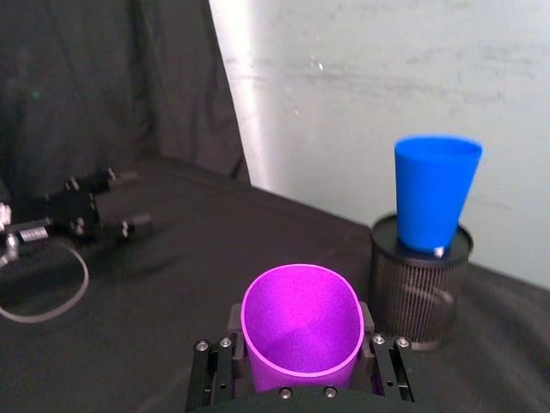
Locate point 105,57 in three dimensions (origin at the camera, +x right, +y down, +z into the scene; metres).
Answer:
(-0.369, -0.327, 0.732)

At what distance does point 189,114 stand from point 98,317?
24.73 inches

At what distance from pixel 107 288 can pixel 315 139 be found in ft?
2.021

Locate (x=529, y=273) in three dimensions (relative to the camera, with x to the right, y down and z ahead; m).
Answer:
(0.471, 0.122, 0.618)

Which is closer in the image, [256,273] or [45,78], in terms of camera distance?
[256,273]

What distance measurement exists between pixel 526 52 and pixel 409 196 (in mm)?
421

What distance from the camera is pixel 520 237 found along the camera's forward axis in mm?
604

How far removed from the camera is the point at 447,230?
10.50 inches

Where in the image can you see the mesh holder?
(420, 280)

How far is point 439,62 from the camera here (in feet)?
1.929

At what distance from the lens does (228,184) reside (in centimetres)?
67.2

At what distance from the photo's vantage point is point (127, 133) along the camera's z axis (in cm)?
81.4

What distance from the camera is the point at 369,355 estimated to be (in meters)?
0.139

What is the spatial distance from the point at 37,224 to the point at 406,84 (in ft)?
2.078

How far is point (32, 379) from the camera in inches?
12.16

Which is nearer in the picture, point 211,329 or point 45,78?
point 211,329

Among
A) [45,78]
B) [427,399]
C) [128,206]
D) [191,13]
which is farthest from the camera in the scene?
[191,13]

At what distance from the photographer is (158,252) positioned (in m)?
0.480
